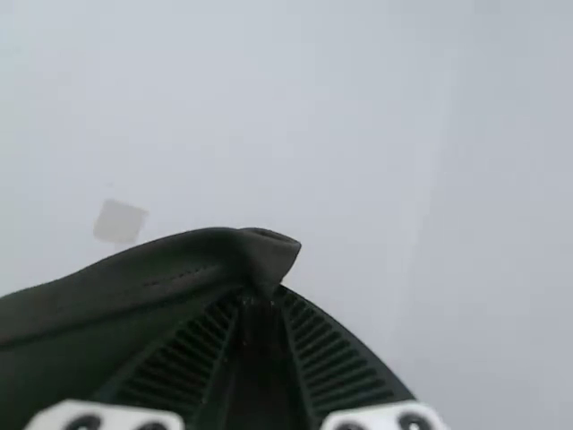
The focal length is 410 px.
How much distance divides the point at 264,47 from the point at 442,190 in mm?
346

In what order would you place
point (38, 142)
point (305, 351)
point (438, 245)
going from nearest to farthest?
point (305, 351) → point (38, 142) → point (438, 245)

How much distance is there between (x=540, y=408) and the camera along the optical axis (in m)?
0.50

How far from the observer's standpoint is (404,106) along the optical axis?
634 millimetres

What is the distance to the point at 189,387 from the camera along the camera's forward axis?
85 mm

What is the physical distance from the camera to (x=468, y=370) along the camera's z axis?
56.2 cm

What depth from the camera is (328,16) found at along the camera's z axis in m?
0.60

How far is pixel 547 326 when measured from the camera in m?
0.52

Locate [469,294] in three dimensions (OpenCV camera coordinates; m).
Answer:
(0.267, 0.119, 0.583)

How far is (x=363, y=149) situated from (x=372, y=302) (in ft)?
0.77

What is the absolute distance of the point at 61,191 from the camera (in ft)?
1.69

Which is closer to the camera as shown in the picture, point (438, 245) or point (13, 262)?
point (13, 262)

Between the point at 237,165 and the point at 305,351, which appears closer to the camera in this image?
the point at 305,351

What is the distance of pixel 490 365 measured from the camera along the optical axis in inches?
21.52

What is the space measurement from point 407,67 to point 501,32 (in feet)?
0.50

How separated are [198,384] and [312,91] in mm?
553

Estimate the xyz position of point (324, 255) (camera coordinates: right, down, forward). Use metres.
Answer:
(0.063, 0.067, 0.605)

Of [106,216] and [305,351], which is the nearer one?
[305,351]

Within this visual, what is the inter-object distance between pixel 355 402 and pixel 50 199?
20.87 inches

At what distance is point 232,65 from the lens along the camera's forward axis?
0.56 m

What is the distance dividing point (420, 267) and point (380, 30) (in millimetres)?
368

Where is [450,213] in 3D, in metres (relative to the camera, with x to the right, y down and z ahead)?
(0.258, 0.004, 0.624)

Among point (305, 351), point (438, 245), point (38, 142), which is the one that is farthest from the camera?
point (438, 245)
